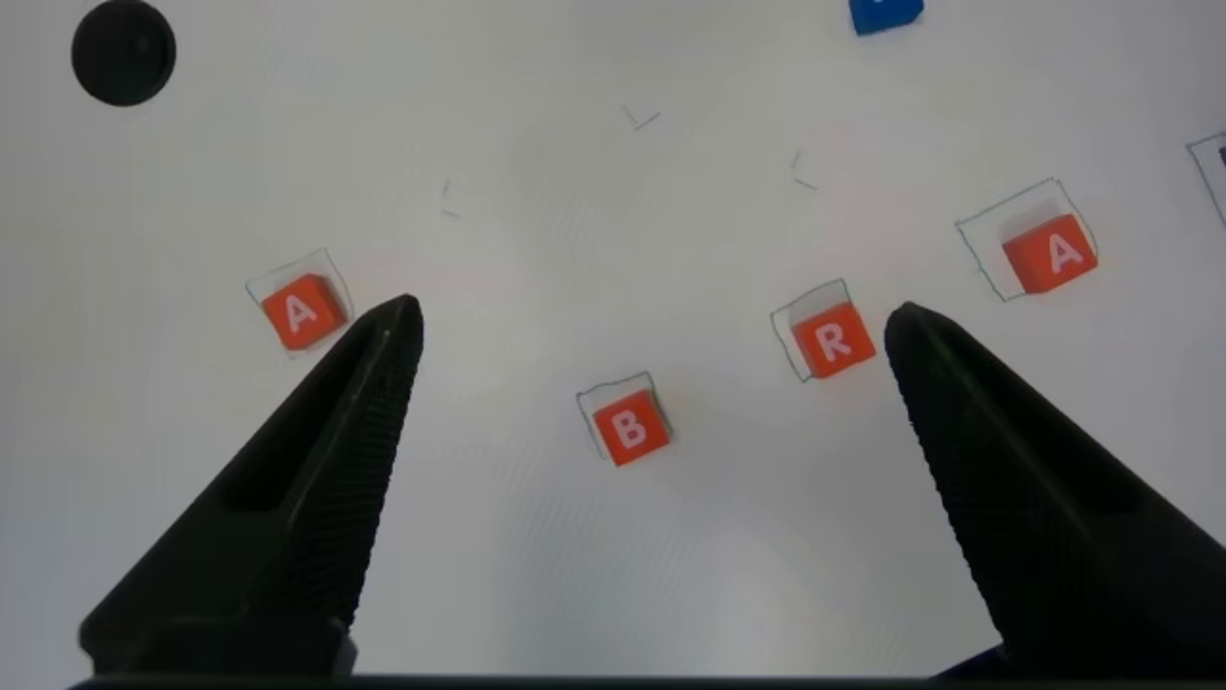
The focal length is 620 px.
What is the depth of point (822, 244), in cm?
31.9
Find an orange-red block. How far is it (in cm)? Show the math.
Pixel: (633, 428)
Edges: (604, 440), (661, 413)
Size in the image = sqrt((661 - 604)**2 + (440 - 413)**2) = 63 px
Real size ~ 3.2 cm
Distance = focal length * real size / size in the image = 620 * 3.2 / 63 = 31.5 cm
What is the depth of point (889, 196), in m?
0.318
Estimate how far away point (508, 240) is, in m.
0.326
